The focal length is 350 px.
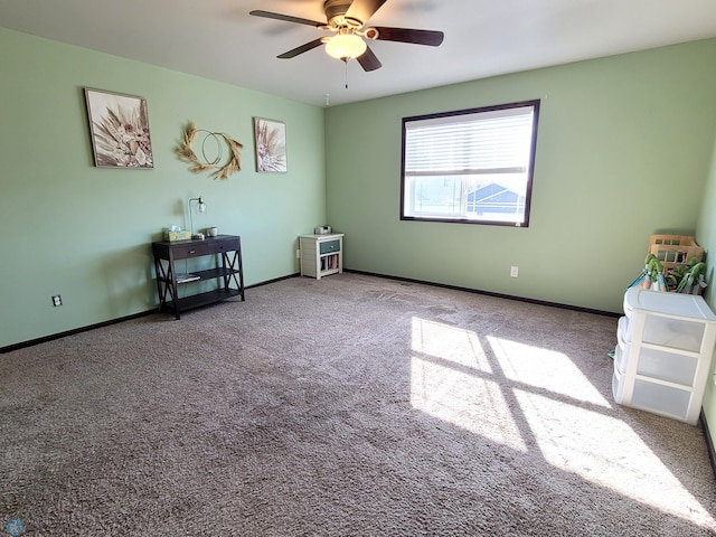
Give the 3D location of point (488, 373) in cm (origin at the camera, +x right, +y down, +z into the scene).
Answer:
(93, 75, 251)

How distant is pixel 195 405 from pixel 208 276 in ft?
6.65

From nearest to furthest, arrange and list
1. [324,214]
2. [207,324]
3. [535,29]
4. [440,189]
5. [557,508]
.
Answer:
[557,508] < [535,29] < [207,324] < [440,189] < [324,214]

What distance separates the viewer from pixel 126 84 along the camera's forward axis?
330 centimetres

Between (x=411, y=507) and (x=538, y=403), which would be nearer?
(x=411, y=507)

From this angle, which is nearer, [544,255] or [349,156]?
[544,255]

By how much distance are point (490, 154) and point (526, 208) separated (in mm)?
741

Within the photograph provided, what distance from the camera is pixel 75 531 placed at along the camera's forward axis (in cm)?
135

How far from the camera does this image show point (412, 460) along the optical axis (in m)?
1.71

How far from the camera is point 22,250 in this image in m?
2.89

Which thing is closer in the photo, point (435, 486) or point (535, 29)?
point (435, 486)

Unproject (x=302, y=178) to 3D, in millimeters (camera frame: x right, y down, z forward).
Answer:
(-822, -1337, 5219)

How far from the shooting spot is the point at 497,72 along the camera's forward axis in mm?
3693

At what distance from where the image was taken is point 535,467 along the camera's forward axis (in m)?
1.66

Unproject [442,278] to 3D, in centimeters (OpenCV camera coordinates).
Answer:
(112, 13, 467)

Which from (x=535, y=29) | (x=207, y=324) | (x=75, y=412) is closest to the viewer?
(x=75, y=412)

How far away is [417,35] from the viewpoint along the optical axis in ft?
7.36

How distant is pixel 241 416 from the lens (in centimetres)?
204

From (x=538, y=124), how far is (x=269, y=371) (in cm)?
357

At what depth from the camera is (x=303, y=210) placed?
533 centimetres

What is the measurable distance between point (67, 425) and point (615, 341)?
395 centimetres

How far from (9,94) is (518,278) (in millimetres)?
4973

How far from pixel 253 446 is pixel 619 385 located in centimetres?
216
